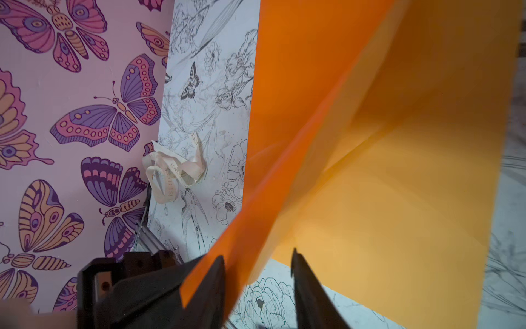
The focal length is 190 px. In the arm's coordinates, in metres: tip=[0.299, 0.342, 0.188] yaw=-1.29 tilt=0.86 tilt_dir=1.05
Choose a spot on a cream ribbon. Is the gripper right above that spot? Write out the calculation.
Cream ribbon: at (163, 162)
Going straight down, the gripper lands at: (256, 265)
Error right in the picture ≈ -0.418 m
Error up in the picture ≈ 0.087 m
Picture right, in the arm's axes = (cos(yaw), sin(yaw)) = (cos(-1.29), sin(-1.29)) = (0.277, -0.961)
Picture up, in the arm's axes = (-sin(yaw), cos(yaw)) = (0.961, 0.277)
Move = error right × picture right + error up × picture up = -0.418 × (0.277, -0.961) + 0.087 × (0.961, 0.277) = (-0.032, 0.426) m
Goal = tip + move = (0.299, 0.342) + (-0.032, 0.426) = (0.267, 0.768) m
Distance to move = √((-0.032)² + 0.426²) = 0.427 m
Lined up (within 0.02 m)? 0.427 ≥ 0.02, so no
